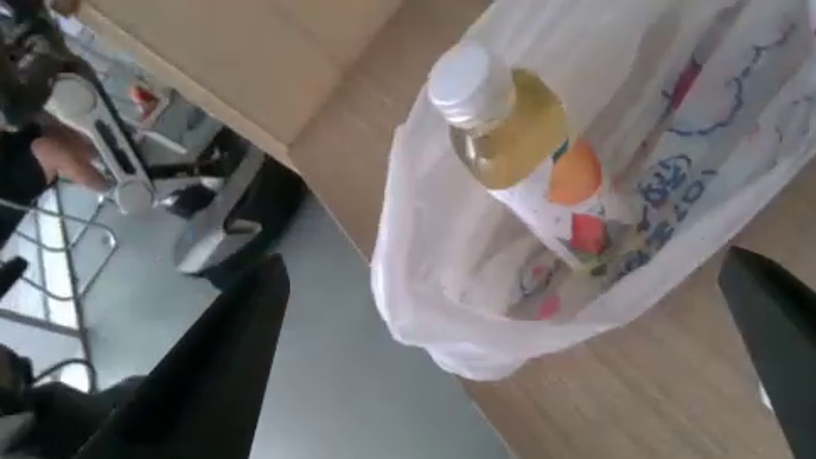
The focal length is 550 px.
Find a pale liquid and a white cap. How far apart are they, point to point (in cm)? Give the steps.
Pale liquid: pixel (501, 149), depth ≈ 27.9 cm
White cap: pixel (471, 86), depth ≈ 25.3 cm
Difference in the image plane ≈ 2.7 cm
Depth difference = 27.9 − 25.3 = 2.6 cm
Total distance = √(difference in the image plane² + depth difference²) = √(2.7² + 2.6²) = 3.7 cm
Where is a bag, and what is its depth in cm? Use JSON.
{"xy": [712, 86], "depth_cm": 37.7}
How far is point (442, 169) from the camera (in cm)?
33.2
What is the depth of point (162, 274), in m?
2.35
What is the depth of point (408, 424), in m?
1.42
